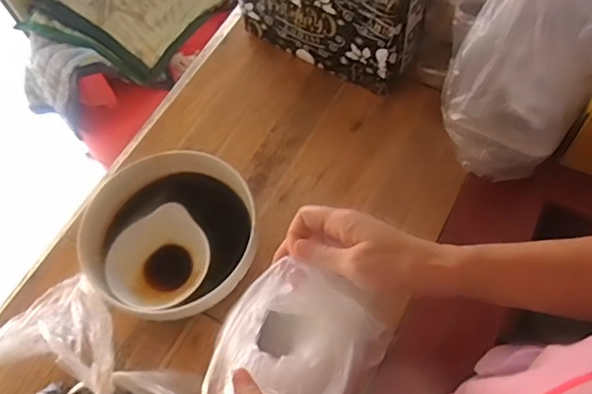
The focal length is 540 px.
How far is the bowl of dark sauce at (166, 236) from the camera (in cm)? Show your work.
Opposite edges: (77, 236), (255, 236)
Physical size ≈ 19.6 cm
Size in the image = 255 − 77 = 178 px
Distance from the camera = focal length × physical size ÷ size in the image = 540 × 19.6 ÷ 178 = 59.5 cm
